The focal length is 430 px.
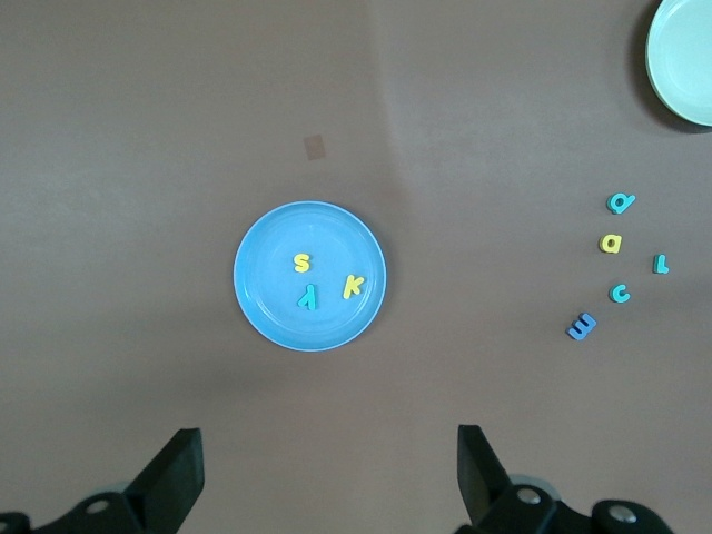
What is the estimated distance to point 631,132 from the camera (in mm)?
568

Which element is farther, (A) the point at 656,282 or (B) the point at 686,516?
(B) the point at 686,516

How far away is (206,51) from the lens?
0.54 meters

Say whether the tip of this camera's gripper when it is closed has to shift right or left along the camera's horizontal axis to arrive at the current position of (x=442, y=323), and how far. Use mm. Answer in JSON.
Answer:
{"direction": "right", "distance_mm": 125}

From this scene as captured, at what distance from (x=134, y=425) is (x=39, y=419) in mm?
132

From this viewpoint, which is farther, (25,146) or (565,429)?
(565,429)

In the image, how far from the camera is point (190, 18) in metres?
0.54

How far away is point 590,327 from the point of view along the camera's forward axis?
595 mm

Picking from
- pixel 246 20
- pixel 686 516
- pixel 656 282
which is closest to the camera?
pixel 246 20

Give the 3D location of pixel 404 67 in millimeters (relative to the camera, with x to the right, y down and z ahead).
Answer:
(58, -263, 551)

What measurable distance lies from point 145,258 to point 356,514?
18.71 inches

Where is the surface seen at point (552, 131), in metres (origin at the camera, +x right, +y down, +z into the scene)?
(0.255, -0.185, 0.566)

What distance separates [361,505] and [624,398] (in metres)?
0.41

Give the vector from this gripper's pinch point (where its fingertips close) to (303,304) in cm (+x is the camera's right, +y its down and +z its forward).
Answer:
(-6.6, -1.9, 41.8)

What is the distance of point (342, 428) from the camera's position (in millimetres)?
615

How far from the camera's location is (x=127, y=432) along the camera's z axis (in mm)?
609

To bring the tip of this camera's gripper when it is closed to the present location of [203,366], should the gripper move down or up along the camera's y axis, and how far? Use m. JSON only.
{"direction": "down", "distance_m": 0.070}

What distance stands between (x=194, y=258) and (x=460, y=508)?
528mm

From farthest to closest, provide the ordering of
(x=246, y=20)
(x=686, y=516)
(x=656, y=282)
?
(x=686, y=516) → (x=656, y=282) → (x=246, y=20)

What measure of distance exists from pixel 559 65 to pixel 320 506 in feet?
2.28

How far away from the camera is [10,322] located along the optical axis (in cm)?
58.5

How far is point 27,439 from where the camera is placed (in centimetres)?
60.7

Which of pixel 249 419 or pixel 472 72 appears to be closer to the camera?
pixel 472 72

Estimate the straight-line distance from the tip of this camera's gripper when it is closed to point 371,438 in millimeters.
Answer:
488

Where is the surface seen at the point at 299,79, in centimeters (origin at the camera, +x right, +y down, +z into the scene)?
(-7.7, -24.7, 55.0)

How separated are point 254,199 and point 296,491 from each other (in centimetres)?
42.2

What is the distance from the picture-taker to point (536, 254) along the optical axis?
587 mm
